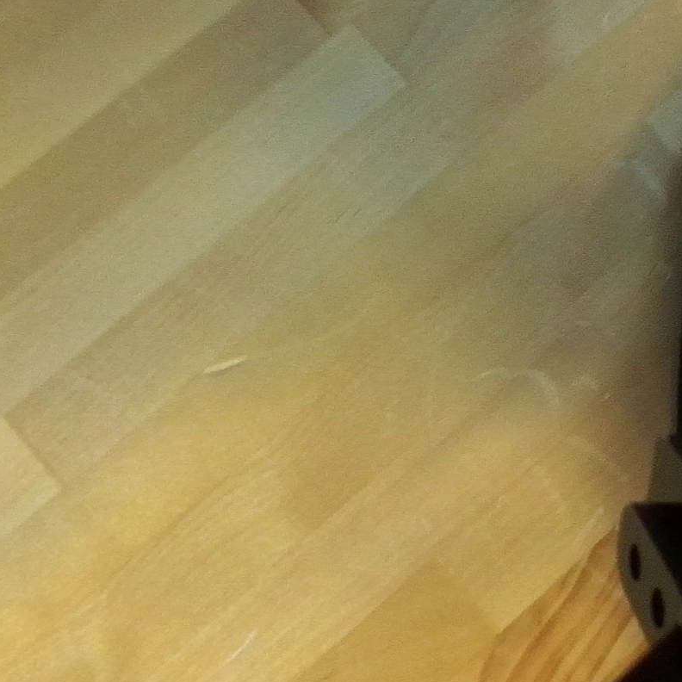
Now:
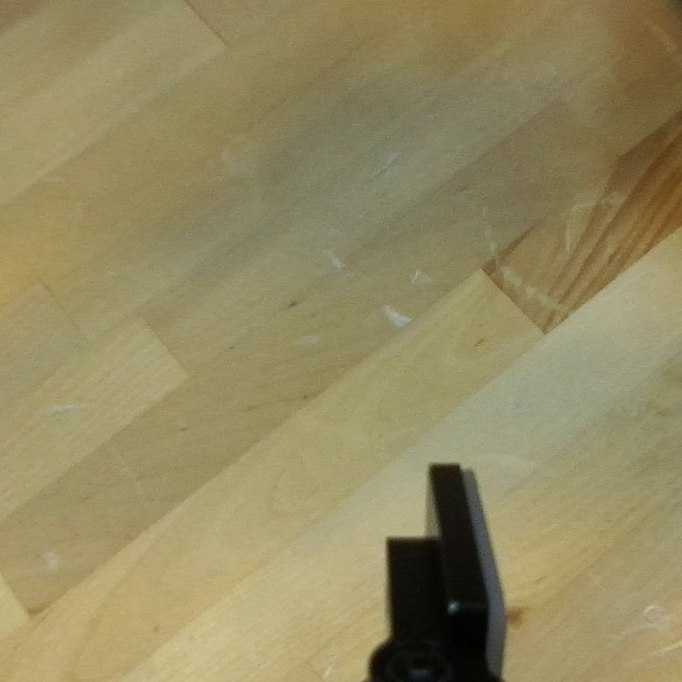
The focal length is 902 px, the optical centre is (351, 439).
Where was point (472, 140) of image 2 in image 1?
[338, 613]
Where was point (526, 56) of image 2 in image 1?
[397, 505]
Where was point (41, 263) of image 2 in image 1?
out of view
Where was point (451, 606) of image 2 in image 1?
on the gripper
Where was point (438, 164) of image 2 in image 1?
[301, 643]
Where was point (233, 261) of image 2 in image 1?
out of view
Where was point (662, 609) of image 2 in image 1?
out of view
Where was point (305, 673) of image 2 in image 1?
out of view
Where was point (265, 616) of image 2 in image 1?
out of view
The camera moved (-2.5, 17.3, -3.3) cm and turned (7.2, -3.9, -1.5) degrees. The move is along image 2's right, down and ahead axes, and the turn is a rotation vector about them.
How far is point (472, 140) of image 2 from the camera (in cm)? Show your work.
In image 1: (338, 613)
Lens distortion: small
Without the rotation = (338, 613) rotated by (-7.2, 3.9, 1.5) degrees = (394, 735)
Disparity in y = 735 - 140 = 595 px
Pixels from centre = 735 - 439 = 296 px
Depth = (focal length × move down - pixels from centre × move ahead) / disparity = (902 × 17.3 - 296 × (-3.3)) / 595 = (15604.6 - (-976.8)) / 595 = 16581.4 / 595 = 27.9 cm
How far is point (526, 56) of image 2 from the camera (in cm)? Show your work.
In image 1: (397, 505)
Lens distortion: small
Without the rotation = (397, 505) rotated by (-7.2, 3.9, 1.5) degrees = (457, 623)
Disparity in y = 623 - 56 = 567 px
Pixels from centre = 623 - 439 = 184 px
Depth = (focal length × move down - pixels from centre × move ahead) / disparity = (902 × 17.3 - 184 × (-3.3)) / 567 = (15604.6 - (-607.2)) / 567 = 16211.8 / 567 = 28.6 cm
